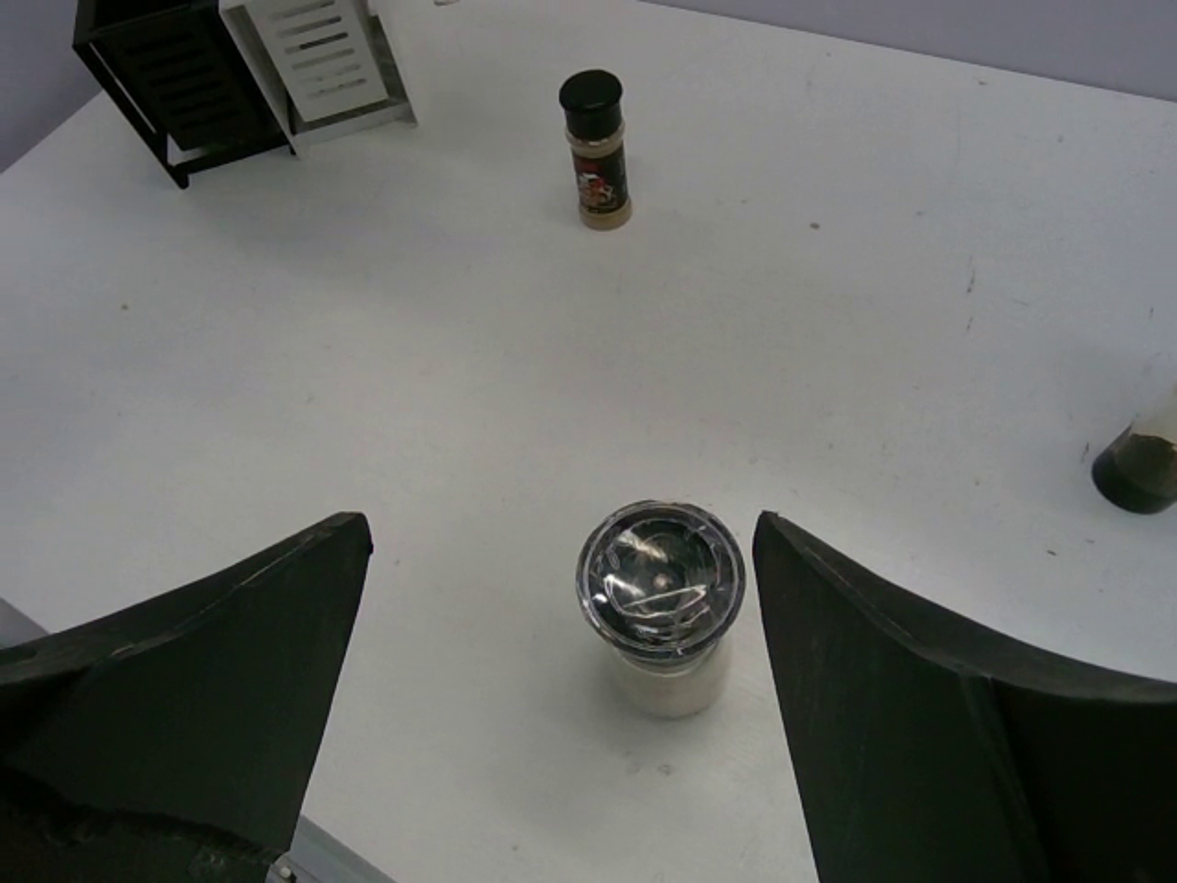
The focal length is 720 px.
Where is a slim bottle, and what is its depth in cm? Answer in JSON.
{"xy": [591, 96], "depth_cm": 45.3}
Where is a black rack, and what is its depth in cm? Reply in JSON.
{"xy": [166, 59], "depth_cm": 53.7}
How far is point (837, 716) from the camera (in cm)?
10.2
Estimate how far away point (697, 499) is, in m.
0.423
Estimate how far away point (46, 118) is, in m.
0.709
